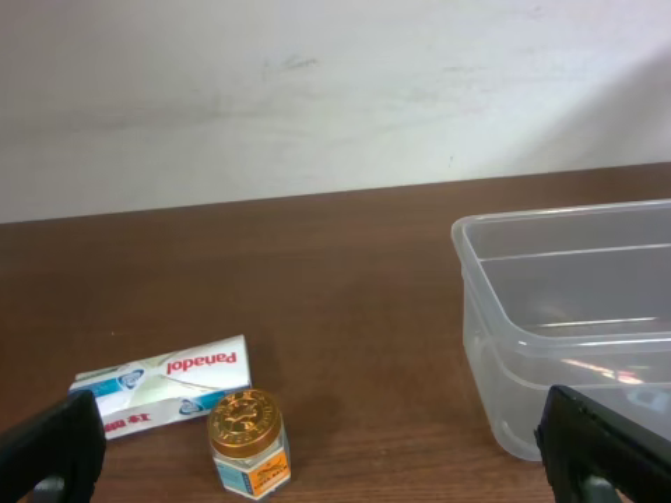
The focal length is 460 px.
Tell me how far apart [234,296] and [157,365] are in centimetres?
13.0

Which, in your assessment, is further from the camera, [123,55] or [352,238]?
[123,55]

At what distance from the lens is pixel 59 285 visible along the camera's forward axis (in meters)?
0.483

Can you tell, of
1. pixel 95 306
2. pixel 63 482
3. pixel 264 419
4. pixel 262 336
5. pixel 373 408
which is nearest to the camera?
pixel 63 482

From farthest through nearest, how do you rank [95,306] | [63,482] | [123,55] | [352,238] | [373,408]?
1. [123,55]
2. [352,238]
3. [95,306]
4. [373,408]
5. [63,482]

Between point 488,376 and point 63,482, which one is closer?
point 63,482

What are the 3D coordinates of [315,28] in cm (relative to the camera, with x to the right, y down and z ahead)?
(-2.4, -26.2, 53.1)

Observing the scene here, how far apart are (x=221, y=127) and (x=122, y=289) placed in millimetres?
246

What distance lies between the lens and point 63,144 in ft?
1.950

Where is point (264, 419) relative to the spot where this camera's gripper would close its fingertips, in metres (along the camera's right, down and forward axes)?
(-0.035, 0.056, 0.145)

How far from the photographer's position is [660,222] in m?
0.303

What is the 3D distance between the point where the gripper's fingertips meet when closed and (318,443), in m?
0.207

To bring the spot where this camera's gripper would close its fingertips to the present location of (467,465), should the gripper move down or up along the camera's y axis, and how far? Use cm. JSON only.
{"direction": "down", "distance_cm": 9.0}

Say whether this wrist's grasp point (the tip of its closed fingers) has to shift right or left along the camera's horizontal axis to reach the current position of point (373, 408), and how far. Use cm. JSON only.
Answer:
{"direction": "right", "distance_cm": 2.8}

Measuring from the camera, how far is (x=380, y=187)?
627 mm

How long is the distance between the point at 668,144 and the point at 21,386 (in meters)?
0.775

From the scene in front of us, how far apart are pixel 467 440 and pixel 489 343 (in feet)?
0.267

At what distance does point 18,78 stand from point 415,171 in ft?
1.705

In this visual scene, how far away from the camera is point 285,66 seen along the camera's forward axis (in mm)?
551

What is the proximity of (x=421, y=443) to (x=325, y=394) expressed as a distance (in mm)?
75

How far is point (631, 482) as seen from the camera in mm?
69

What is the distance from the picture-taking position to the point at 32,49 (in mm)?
539

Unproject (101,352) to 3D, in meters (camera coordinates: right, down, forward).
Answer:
(-0.199, 0.086, 0.379)

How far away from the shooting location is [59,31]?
0.529 meters

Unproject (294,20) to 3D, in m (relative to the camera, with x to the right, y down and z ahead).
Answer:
(-0.048, -0.269, 0.526)

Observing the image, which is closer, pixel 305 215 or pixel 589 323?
pixel 589 323

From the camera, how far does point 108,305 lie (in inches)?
17.37
